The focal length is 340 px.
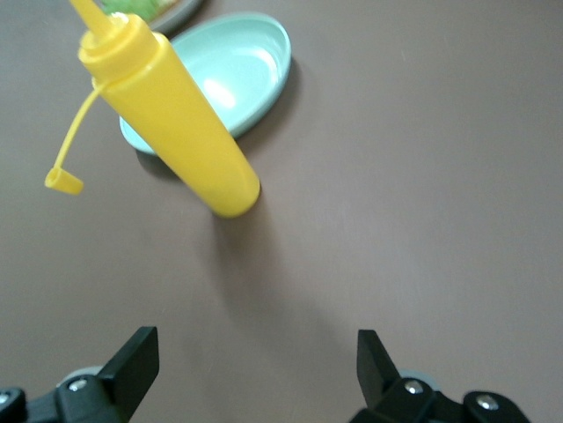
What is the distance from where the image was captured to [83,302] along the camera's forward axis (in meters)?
0.29

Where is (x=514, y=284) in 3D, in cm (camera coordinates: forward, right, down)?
(18.8, 12.9, 4.0)

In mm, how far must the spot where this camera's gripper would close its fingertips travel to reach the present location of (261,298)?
69

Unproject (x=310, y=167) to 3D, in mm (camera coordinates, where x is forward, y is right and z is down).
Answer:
(277, 22, -37)

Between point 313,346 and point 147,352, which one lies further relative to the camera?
point 313,346

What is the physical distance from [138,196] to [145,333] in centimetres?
21.8

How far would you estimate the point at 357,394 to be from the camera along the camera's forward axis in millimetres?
184

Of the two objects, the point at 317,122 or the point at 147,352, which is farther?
the point at 317,122

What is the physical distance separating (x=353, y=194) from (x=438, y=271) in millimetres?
80

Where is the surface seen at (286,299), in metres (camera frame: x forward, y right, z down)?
(0.227, 0.002, 0.057)

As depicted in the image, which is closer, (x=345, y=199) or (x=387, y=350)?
(x=387, y=350)

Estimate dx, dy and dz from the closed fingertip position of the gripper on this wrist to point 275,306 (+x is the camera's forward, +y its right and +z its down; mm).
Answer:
(63, 6, 2)

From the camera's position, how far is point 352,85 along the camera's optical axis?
1.017 feet

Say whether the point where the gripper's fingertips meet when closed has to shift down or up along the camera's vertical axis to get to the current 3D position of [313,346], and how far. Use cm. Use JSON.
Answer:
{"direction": "down", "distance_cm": 2.1}

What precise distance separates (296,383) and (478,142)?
20.3 centimetres

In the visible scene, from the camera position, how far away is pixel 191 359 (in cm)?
22.7

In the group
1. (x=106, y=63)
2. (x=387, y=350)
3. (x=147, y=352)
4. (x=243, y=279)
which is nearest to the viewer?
(x=147, y=352)

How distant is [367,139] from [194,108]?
141 mm

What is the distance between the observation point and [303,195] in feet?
0.87

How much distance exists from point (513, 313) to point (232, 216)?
7.68 inches

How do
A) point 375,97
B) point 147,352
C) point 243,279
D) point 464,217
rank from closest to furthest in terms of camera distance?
point 147,352 → point 464,217 → point 243,279 → point 375,97

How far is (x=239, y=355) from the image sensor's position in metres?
0.22

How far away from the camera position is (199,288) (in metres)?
0.25

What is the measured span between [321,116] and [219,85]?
135 mm

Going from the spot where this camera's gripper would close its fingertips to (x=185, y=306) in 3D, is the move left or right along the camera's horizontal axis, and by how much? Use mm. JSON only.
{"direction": "left", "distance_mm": 62}

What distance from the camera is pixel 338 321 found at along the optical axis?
208mm

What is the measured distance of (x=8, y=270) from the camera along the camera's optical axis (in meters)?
0.34
